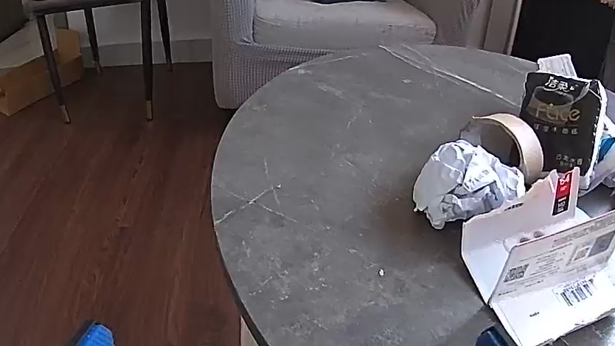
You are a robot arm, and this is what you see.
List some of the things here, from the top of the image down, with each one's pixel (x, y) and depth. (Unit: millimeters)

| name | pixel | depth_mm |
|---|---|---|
| black bag | [566, 115] | 241 |
| tape roll | [507, 136] | 251 |
| crumpled white paper | [460, 180] | 212 |

